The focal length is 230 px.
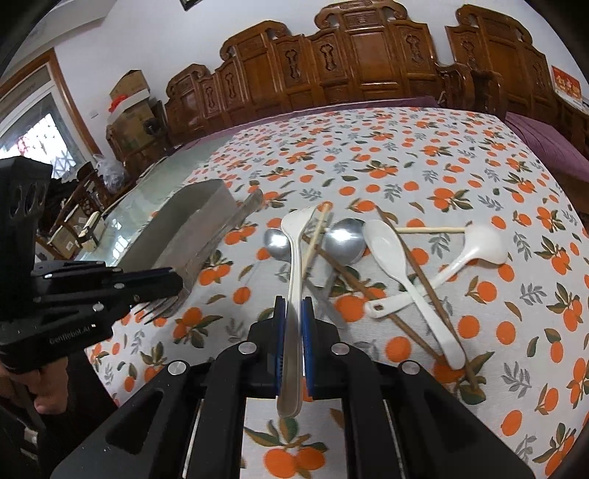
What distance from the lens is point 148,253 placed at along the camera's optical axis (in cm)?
31.0

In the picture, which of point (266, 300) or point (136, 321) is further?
point (136, 321)

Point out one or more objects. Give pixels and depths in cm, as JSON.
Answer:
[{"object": "white ladle-shaped spoon", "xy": [482, 244], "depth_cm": 15.2}]

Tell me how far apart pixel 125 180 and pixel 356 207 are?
205.1 cm

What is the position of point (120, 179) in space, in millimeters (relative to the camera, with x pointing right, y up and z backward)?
(-1486, 592, -1471)

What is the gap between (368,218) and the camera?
245mm

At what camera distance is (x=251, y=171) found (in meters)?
0.433

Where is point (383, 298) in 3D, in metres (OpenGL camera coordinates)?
(0.073, -0.040, -0.170)

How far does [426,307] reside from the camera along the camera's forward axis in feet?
0.504

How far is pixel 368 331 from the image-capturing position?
16.3cm

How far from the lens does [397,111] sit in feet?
1.556

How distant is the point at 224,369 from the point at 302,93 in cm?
142.0

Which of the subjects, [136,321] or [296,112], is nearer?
[136,321]

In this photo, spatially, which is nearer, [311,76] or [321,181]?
[321,181]

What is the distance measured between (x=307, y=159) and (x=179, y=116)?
1850mm

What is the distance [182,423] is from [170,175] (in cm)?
79.6

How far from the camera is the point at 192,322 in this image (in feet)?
0.725

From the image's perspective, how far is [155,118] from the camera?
1.439 m
